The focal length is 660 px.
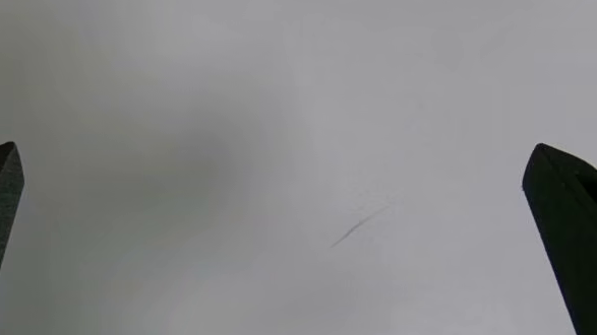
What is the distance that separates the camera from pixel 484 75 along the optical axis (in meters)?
0.32

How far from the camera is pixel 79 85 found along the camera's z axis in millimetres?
297

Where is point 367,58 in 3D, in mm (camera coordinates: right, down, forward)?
(30, -50, 311)

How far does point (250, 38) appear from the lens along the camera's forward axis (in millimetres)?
307

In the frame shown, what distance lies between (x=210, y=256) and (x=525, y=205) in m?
0.14

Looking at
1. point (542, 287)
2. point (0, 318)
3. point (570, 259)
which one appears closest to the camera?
point (570, 259)

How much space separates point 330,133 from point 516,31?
97mm

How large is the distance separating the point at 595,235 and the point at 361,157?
21.2 centimetres

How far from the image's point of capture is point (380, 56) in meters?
0.31

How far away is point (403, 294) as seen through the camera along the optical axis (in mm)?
301

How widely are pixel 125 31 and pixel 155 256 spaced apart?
10.5 centimetres

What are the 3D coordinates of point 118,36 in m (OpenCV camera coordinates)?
(-0.084, -0.061, 0.301)

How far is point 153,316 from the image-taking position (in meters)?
0.29

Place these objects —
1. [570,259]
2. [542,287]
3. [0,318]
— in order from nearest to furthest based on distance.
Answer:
1. [570,259]
2. [0,318]
3. [542,287]

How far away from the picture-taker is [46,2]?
0.30 meters

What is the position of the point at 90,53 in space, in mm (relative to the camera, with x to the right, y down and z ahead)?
(-97, -53, 299)

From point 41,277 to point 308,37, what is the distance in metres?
0.17

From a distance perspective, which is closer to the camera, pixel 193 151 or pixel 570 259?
pixel 570 259

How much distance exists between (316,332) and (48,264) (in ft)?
0.41

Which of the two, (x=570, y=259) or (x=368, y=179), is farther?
(x=368, y=179)

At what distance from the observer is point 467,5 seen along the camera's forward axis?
31.8 centimetres

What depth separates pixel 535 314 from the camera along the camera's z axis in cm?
30.6

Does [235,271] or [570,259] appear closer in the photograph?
[570,259]
